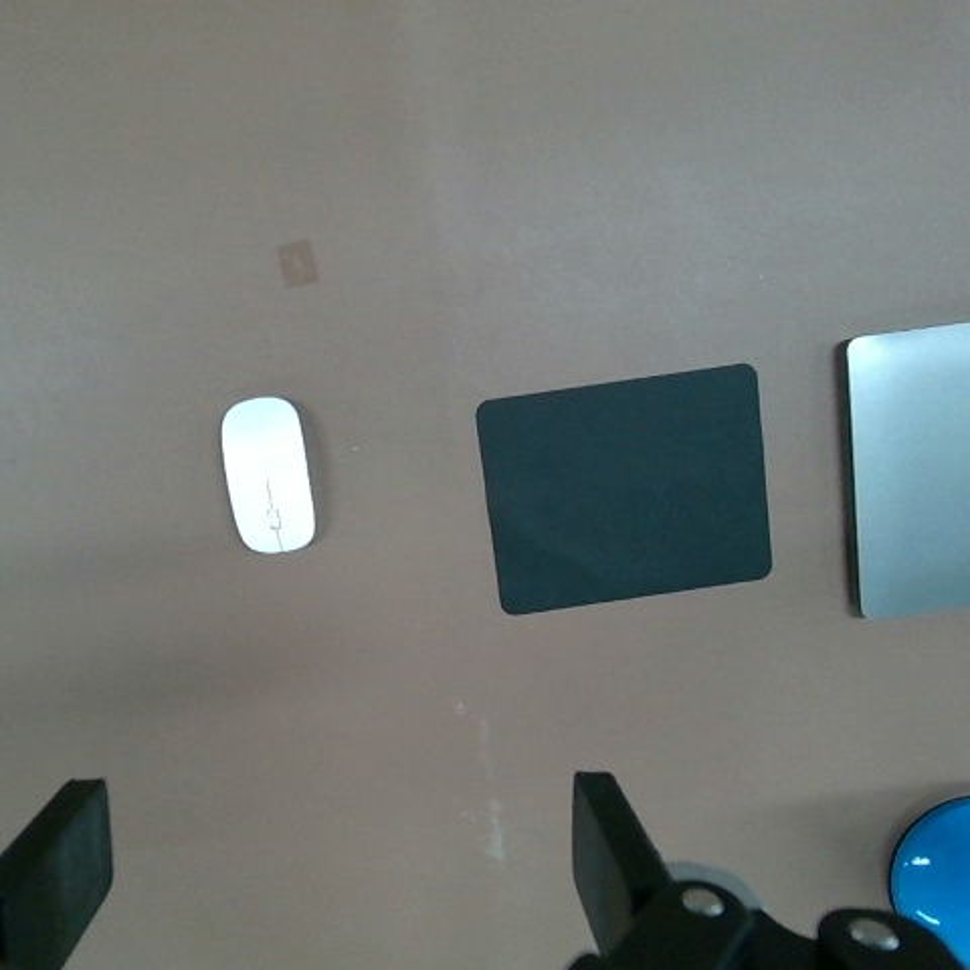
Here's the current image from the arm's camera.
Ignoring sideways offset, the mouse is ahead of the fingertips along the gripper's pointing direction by 0.406 m.
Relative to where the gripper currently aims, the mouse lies 0.084 m to the left and 0.056 m up.
